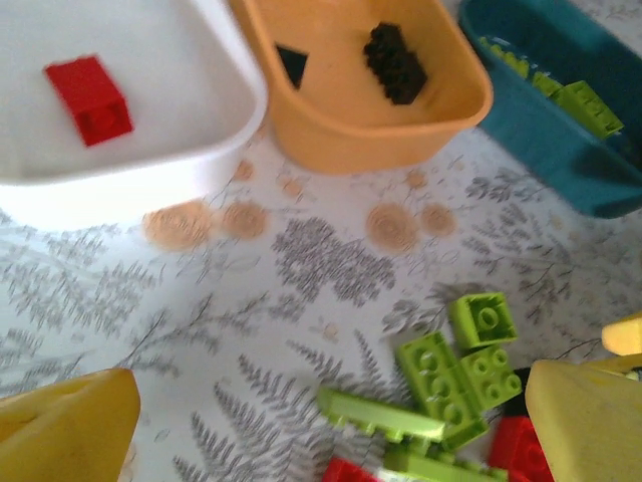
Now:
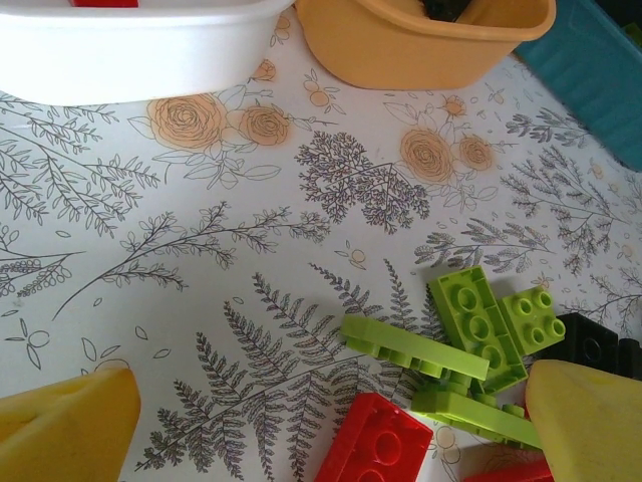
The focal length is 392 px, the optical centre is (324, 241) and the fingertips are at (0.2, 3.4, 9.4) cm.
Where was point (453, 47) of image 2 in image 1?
[402, 141]
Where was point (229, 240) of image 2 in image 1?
[216, 327]
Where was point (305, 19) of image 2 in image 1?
[276, 124]
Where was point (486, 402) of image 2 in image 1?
[445, 460]
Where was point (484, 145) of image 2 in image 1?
[445, 211]
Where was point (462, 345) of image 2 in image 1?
[425, 407]
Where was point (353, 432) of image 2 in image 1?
out of view
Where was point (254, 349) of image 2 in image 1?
[241, 424]
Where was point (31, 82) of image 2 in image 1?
[50, 216]
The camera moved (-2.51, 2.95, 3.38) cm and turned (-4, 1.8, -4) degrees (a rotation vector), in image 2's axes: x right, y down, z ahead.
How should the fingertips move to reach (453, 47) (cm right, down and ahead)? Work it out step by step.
In image 1: (402, 141)
Lens distortion: small
With the camera's turn undone = (402, 141) rotated by (4, -1.8, 4) degrees = (399, 117)
Shift in y = 117 - 47 = 70 px
Pixels from centre = 117 - 241 = -124 px
Depth = (focal length * move down - pixels from centre * move ahead) / shift = (392 * 2.95 - (-124) * 3.38) / 70 = (1156.4 - (-419.12)) / 70 = 1575.52 / 70 = 22.5 cm
Right of the camera = (x - centre x) * depth / focal length = (453 - 324) * 22.5 / 392 = 7.4 cm
Down from the camera = (y - centre y) * depth / focal length = (47 - 241) * 22.5 / 392 = -11.1 cm
Offset = (right, down, depth) - fingertips = (7.4, -11.1, 22.5) - (0.2, 3.4, 9.4) = (7.2, -14.5, 13.1) cm
Between the fingers? no
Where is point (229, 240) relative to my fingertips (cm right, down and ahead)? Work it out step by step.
In image 1: (216, 327)
Lens distortion: small
With the camera's turn undone = (216, 327) rotated by (4, -1.8, 4) degrees = (199, 291)
Shift in y = 291 - 240 = 51 px
Pixels from centre = 291 - 241 = 50 px
Depth = (focal length * move down - pixels from centre * move ahead) / shift = (392 * 2.95 - 50 * 3.38) / 51 = (1156.4 - 169) / 51 = 987.4 / 51 = 19.4 cm
Right of the camera = (x - centre x) * depth / focal length = (229 - 324) * 19.4 / 392 = -4.7 cm
Down from the camera = (y - centre y) * depth / focal length = (240 - 241) * 19.4 / 392 = 0.0 cm
Offset = (right, down, depth) - fingertips = (-4.7, 0.0, 19.4) - (0.2, 3.4, 9.4) = (-4.9, -3.4, 10.0) cm
Between the fingers? no
